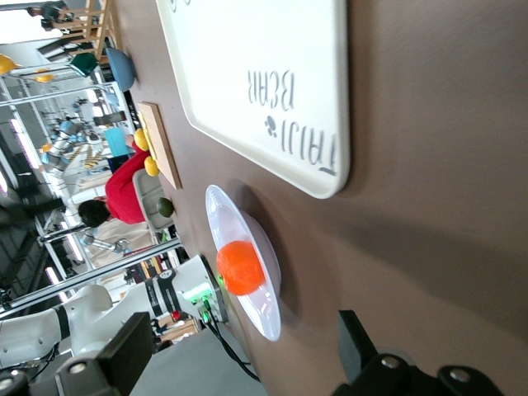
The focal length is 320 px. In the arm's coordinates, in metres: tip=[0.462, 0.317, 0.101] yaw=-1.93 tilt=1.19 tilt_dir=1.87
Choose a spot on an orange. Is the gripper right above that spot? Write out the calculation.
Orange: at (240, 266)
Where the gripper would land: (391, 244)
Offset right in the image ≈ -0.153 m
Offset up in the image ≈ -0.174 m
Image right, in the arm's axes = (cos(yaw), sin(yaw)) = (cos(-1.93), sin(-1.93)) = (-0.352, -0.936)
Image up, in the arm's axes = (-sin(yaw), cos(yaw)) = (0.936, -0.352)
Move = offset right * image right + offset up * image up = -0.153 * (-0.352, -0.936) + (-0.174) * (0.936, -0.352) = (-0.109, 0.204) m
New position = tip + move = (0.462, 0.317) + (-0.109, 0.204) = (0.353, 0.521) m
Distance to move = sqrt((-0.109)^2 + 0.204^2) = 0.231 m
Lined up (within 0.02 m)? 0.231 >= 0.02, so no
